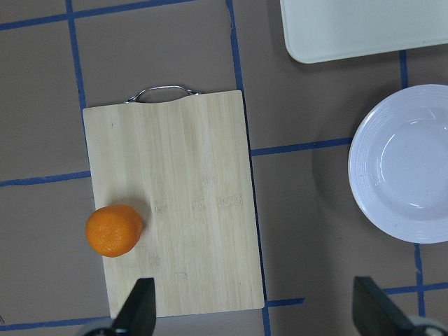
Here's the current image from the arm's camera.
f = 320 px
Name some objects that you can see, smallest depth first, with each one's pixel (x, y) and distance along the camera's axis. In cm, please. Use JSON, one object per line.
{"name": "orange fruit", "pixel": [113, 230], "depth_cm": 43.6}
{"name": "white rectangular tray", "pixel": [316, 31], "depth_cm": 47.4}
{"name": "white round plate", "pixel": [398, 159], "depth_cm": 48.0}
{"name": "wooden cutting board", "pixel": [183, 164], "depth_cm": 49.6}

